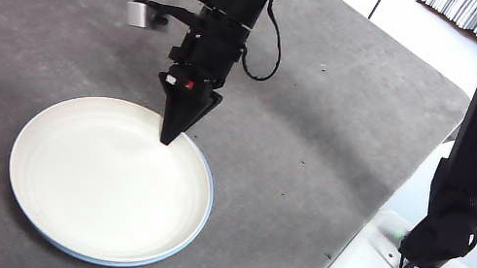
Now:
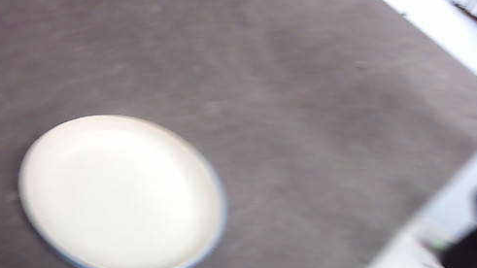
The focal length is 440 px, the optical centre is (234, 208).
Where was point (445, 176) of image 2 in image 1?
[406, 170]
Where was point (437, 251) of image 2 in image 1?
[397, 240]
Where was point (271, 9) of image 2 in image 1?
hidden
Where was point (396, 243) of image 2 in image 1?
[361, 237]
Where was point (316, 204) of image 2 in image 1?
[282, 204]
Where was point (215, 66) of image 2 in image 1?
hidden
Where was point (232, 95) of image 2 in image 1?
hidden
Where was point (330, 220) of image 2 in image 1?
[296, 219]
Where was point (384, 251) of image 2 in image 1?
[349, 246]
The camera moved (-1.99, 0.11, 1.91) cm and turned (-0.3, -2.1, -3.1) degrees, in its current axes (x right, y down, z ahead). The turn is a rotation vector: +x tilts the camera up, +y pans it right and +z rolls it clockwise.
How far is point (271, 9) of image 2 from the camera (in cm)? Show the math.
Same point in image 1: hidden, so can't triangulate
Estimated depth ≈ 82.1 cm
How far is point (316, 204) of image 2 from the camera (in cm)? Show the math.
Same point in image 1: (282, 204)
Lens distortion: small
Without the rotation = (282, 204) rotated by (0.3, 2.1, 3.1) degrees = (299, 205)
Parallax in x = 299 - 316 = -17 px
Pixels from centre = 299 - 234 = 65 px
Depth = (focal length × move right - pixels from centre × move ahead) / parallax = (440 × (-1.99) - 65 × 1.91) / (-17) = (-875.6 - 124.15) / (-17) = -999.75 / (-17) = 58.8 cm
